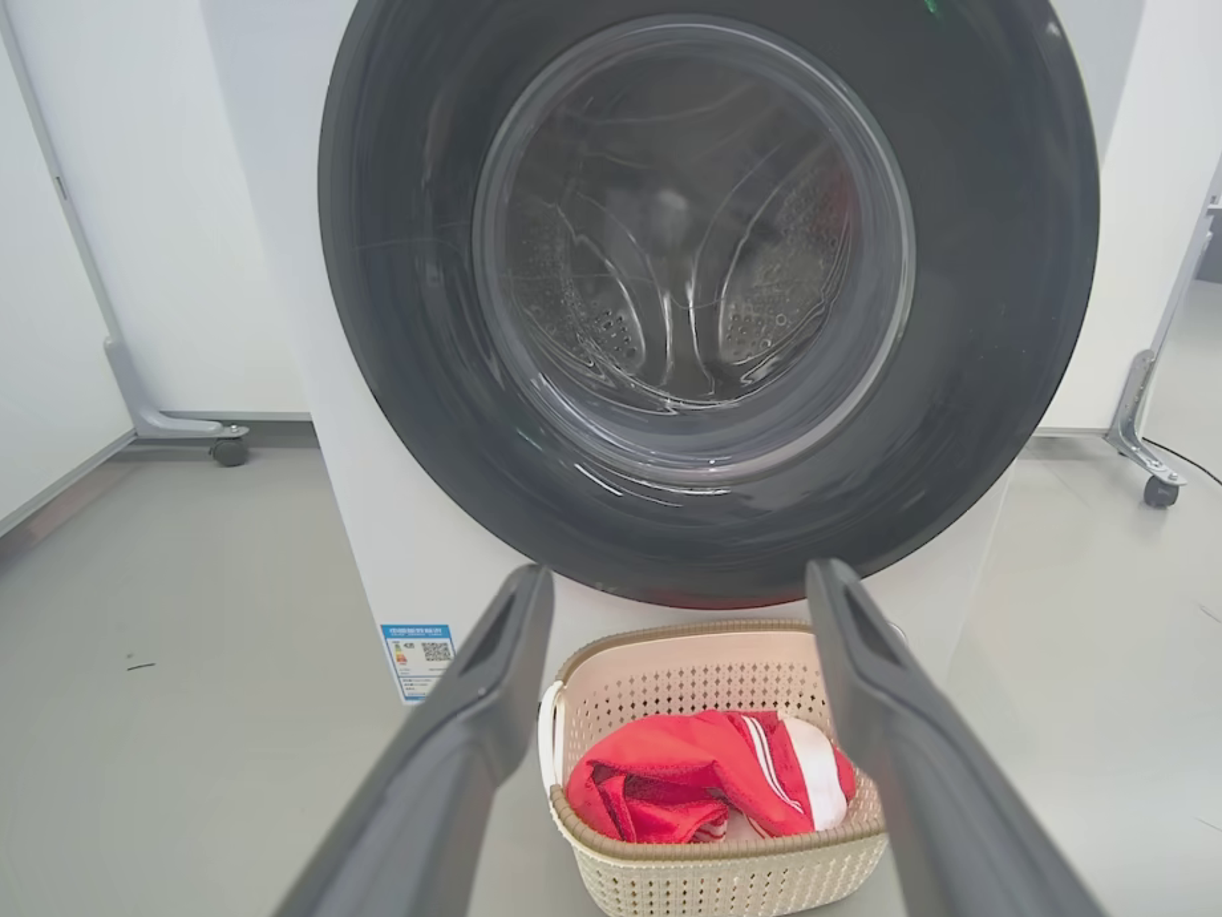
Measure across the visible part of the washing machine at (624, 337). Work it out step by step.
Physical span ≈ 51.2 cm
Opposite edges: (290, 337), (1076, 337)
Span in the image = 1076 − 290 = 786 px
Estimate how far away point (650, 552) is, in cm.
51.9
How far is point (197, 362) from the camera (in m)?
1.087
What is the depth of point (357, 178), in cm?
40.0
